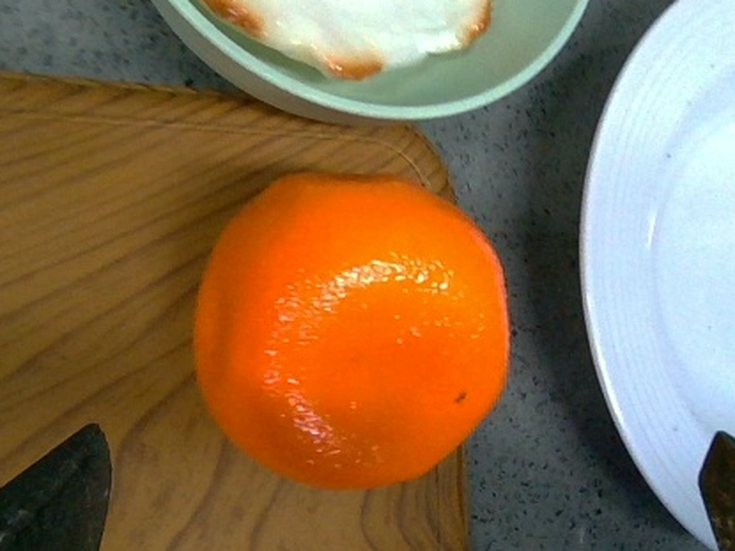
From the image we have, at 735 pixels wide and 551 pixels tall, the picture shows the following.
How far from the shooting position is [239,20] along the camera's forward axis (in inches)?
7.02

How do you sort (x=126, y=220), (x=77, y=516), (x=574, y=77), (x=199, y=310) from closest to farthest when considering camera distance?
1. (x=77, y=516)
2. (x=199, y=310)
3. (x=126, y=220)
4. (x=574, y=77)

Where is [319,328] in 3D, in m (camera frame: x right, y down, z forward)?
(-0.010, 0.011, 0.140)

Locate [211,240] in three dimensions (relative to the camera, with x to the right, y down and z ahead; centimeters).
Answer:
(-4.2, -0.9, 18.9)

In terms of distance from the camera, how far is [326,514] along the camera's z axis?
0.193 metres

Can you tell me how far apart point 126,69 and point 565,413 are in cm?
17.5

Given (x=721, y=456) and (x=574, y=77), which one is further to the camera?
(x=574, y=77)

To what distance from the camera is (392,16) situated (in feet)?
0.670

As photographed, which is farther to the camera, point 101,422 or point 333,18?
point 333,18

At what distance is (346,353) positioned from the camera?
14.2cm

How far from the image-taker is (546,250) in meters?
0.248

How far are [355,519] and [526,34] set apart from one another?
0.143 metres

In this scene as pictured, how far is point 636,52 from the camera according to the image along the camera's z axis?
227 millimetres

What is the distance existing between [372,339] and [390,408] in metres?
0.015

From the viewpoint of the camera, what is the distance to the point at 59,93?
179mm

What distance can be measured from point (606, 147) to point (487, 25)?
0.051 meters

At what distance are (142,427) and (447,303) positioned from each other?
0.282 ft

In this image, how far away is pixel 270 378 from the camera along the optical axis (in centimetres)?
13.9

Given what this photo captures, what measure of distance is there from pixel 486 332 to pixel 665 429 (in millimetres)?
99

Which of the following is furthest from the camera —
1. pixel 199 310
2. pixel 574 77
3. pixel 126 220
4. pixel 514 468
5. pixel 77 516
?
pixel 574 77

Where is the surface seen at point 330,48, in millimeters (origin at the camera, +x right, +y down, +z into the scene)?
(-10, -60, 191)

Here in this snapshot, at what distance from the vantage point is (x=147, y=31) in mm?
201

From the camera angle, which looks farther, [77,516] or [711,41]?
[711,41]
